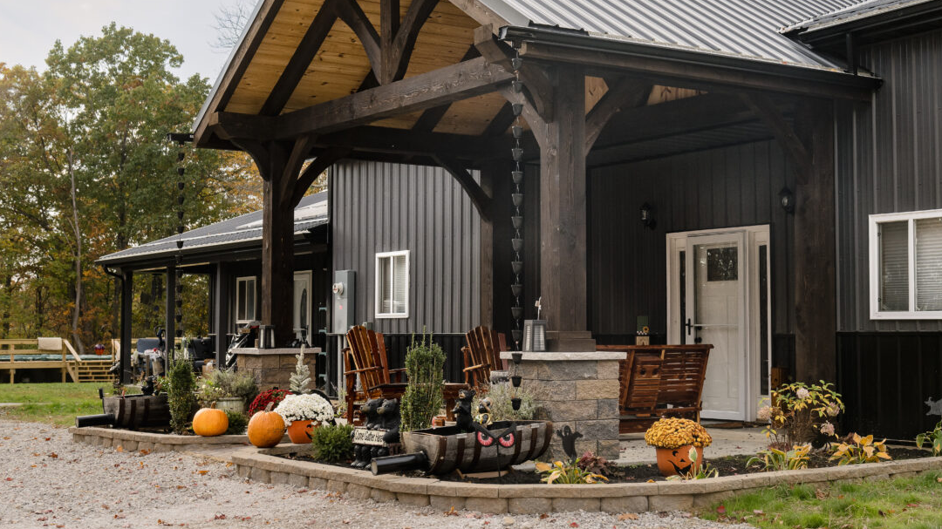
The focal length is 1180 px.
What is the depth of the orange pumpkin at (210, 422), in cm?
1074.2
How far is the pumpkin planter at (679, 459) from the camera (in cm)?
736.7
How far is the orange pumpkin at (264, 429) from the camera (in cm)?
956.2
